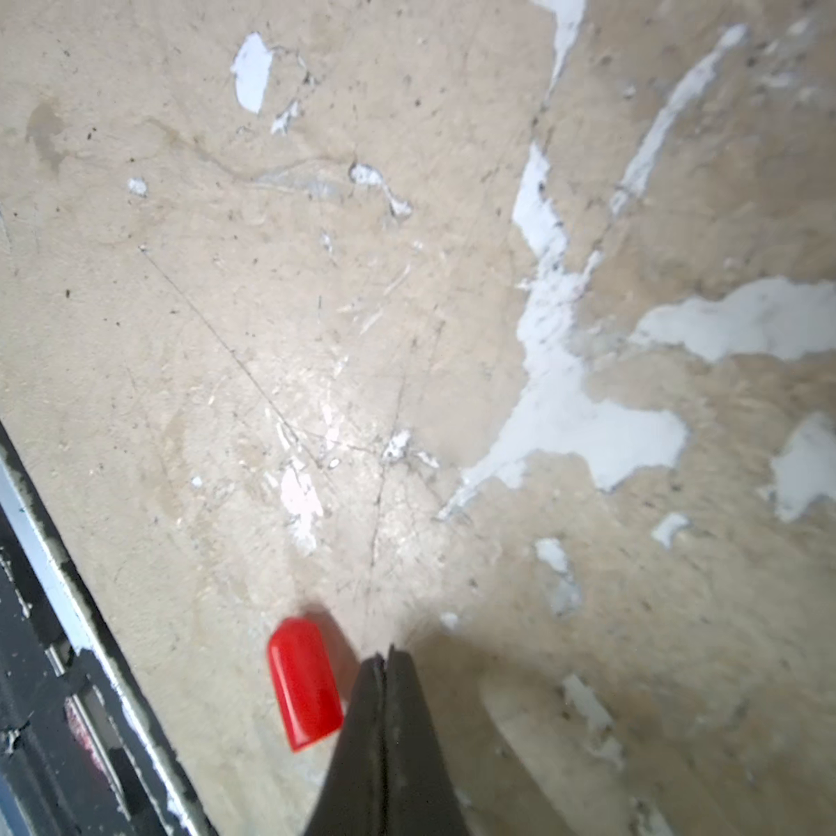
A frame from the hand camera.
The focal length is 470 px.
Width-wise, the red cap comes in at 1.3 cm.
